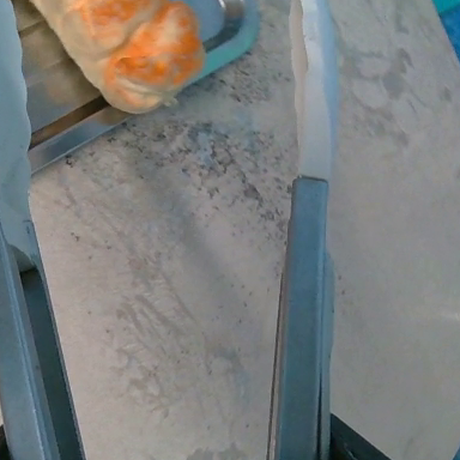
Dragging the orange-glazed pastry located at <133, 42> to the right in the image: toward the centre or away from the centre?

toward the centre

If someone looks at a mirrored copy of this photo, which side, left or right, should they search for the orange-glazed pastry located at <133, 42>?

right

